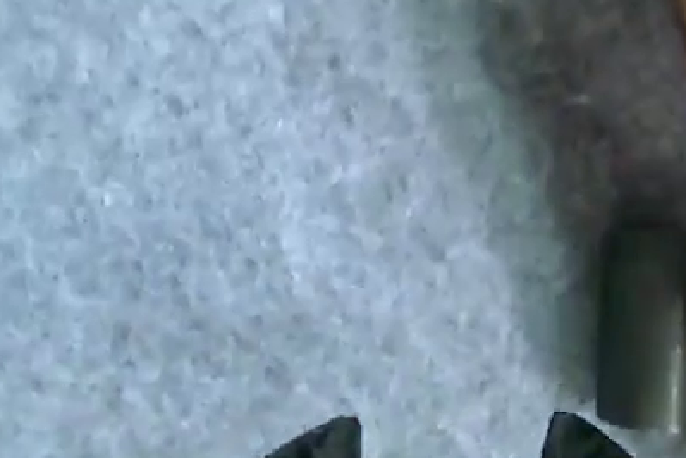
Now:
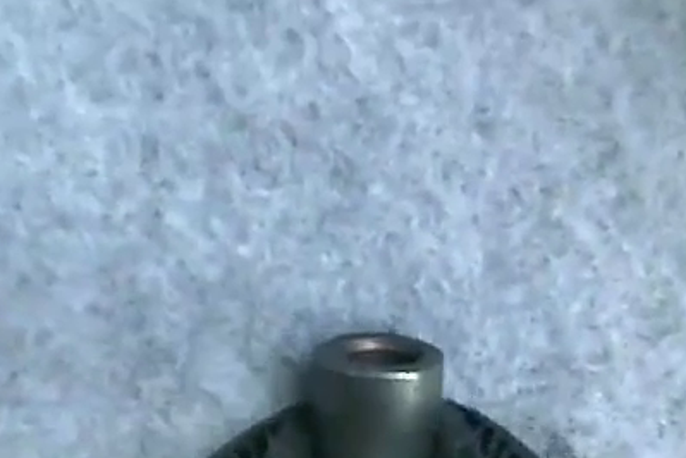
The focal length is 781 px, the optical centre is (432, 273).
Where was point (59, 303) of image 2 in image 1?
[22, 451]
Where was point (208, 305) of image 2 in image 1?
out of view
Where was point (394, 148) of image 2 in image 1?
[322, 351]
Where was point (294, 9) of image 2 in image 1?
[258, 239]
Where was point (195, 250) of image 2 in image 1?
[146, 417]
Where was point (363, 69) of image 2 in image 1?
[306, 289]
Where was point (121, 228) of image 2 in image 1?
[87, 393]
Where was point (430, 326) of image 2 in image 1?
out of view
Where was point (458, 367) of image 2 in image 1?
out of view
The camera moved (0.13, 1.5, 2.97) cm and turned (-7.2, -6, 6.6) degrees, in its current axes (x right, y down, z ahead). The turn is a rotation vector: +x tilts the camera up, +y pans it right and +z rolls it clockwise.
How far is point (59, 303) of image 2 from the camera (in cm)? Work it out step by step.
Same point in image 1: (22, 451)
Lens distortion: small
With the camera's turn undone = (22, 451) rotated by (7.2, 6, -6.6) degrees = (145, 383)
Parallax in x = 145 − 59 = 86 px
Pixels from centre = 145 − 432 = -287 px
Depth = (focal length × move right − pixels from centre × move ahead) ÷ parallax = (781 × 0.13 − (-287) × 2.97) ÷ 86 = (101.53 − (-852.39)) ÷ 86 = 953.92 ÷ 86 = 11.1 cm
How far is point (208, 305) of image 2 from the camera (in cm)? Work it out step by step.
Same point in image 1: out of view, so can't triangulate
Depth ≈ 11.2 cm
